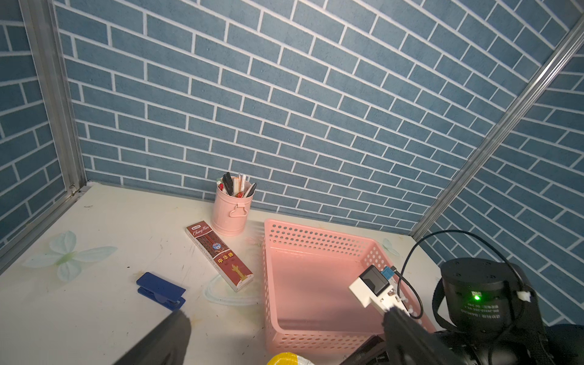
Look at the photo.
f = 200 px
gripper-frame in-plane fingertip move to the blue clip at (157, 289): 216 mm left, 199 mm down
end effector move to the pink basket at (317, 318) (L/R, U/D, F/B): 67 mm right, 314 mm down, 206 mm forward
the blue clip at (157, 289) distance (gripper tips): 343 mm
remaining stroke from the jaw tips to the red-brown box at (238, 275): 249 mm
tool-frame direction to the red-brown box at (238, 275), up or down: down
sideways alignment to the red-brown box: 98 mm left
